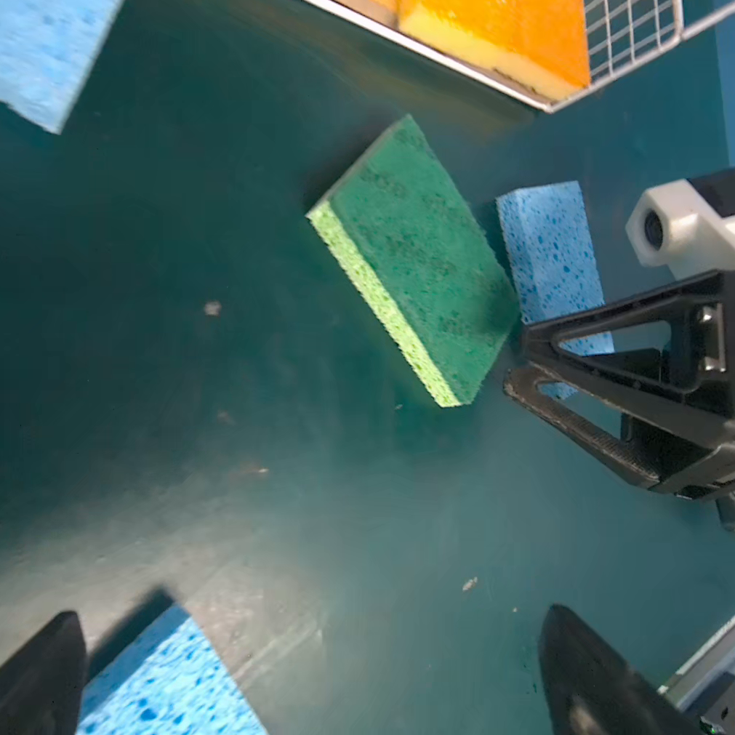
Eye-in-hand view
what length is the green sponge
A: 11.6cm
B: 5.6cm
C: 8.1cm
A: 11.6cm
